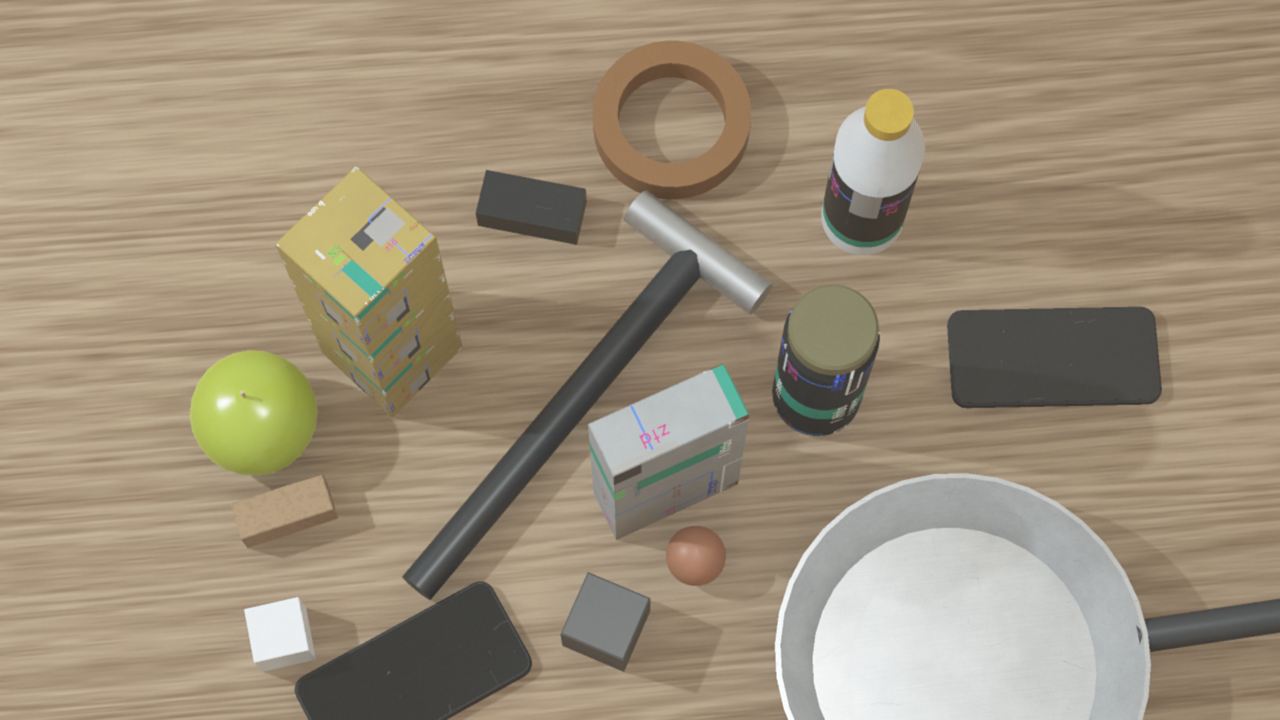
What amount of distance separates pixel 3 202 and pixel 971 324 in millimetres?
680

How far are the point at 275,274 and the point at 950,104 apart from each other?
49.1 centimetres

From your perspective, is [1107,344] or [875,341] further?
[1107,344]

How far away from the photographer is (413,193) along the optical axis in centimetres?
161.8

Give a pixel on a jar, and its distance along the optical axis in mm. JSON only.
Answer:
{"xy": [825, 360], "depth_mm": 1423}

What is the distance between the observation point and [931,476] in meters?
1.51

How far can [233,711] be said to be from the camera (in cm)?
150.9

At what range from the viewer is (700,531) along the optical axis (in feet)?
4.95

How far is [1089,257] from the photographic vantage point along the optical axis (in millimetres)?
1604

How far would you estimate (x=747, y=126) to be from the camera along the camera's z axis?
5.273 ft

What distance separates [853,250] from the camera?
1.60 metres

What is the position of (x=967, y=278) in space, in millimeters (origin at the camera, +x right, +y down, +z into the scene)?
(227, -57, 1599)

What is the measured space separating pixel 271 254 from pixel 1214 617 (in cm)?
68.0

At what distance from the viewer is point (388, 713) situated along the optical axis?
1500 mm

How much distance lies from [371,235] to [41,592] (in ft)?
1.20

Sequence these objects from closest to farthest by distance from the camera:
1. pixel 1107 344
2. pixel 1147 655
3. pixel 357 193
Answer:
pixel 357 193 → pixel 1147 655 → pixel 1107 344

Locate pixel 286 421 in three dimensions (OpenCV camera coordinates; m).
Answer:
(-0.230, 0.040, 1.499)

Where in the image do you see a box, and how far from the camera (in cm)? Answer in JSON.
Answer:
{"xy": [373, 290], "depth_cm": 136.6}

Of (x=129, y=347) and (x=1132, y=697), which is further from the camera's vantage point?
(x=129, y=347)
